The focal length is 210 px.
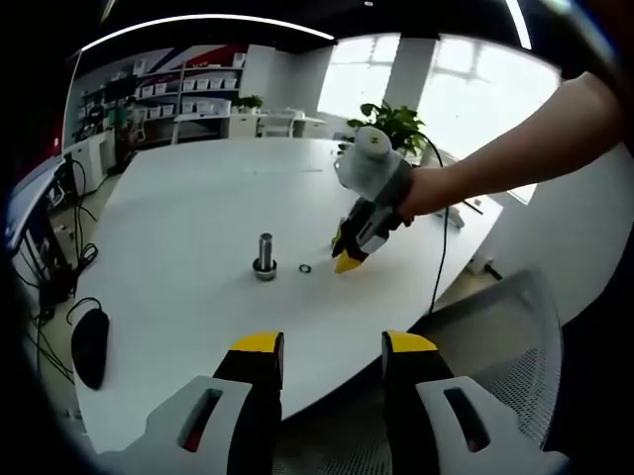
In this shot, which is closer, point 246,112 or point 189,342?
point 189,342

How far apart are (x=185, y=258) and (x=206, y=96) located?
5390 mm

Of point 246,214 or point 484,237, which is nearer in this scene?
point 246,214

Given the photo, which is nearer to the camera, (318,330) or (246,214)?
(318,330)

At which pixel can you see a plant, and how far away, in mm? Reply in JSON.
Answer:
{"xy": [396, 124], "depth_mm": 894}

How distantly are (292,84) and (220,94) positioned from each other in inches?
72.69

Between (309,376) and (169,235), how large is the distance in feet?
1.103

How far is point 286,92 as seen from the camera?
172.43 inches

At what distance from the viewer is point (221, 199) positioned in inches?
17.17

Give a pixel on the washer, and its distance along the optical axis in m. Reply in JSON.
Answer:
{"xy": [304, 268], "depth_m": 0.326}

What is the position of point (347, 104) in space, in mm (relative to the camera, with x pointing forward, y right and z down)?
(3260, 309, -2505)

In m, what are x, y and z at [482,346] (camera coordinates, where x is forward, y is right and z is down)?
(0.237, 0.244, 0.170)

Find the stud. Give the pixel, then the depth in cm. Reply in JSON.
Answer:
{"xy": [264, 255], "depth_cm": 26.7}

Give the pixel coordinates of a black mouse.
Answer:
(89, 344)

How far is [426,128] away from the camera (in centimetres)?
229.5

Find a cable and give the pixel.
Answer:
[445,237]

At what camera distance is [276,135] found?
9.544 ft

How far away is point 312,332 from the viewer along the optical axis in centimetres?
23.8

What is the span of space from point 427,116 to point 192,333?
10.070 feet

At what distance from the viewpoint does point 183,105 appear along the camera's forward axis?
3216 mm

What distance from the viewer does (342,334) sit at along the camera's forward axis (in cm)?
24.5

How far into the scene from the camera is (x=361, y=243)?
27.2 centimetres
